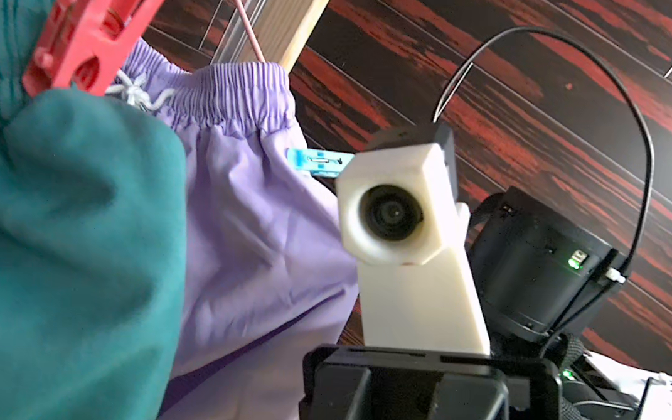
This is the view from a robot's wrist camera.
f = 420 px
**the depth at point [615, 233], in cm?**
approx. 61.8 cm

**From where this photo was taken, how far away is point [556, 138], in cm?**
approx. 63.4 cm

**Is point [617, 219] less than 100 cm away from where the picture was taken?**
yes

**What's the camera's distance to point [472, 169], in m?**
approx. 0.664 m

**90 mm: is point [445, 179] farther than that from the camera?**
yes

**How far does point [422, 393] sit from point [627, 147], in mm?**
approx. 623 mm

